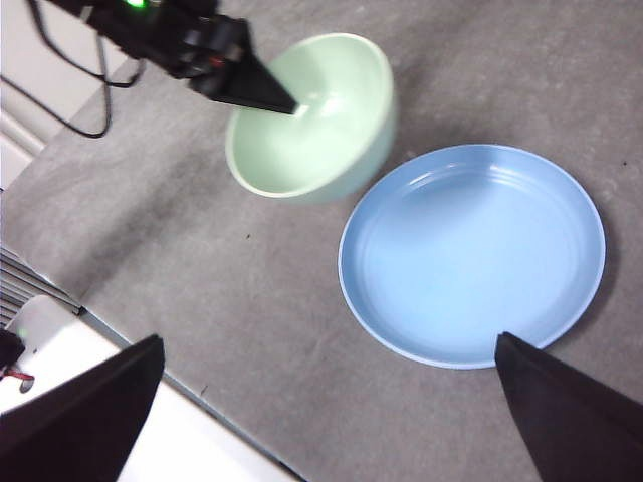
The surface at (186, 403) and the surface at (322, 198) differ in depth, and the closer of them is the surface at (322, 198).
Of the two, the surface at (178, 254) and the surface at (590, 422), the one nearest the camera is the surface at (590, 422).
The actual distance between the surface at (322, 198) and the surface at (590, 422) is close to twenty-seven centimetres.
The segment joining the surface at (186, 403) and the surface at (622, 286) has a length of thirty-six centimetres.
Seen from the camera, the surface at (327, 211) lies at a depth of forty-six centimetres.
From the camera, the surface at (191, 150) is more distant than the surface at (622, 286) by twenty-eight centimetres.
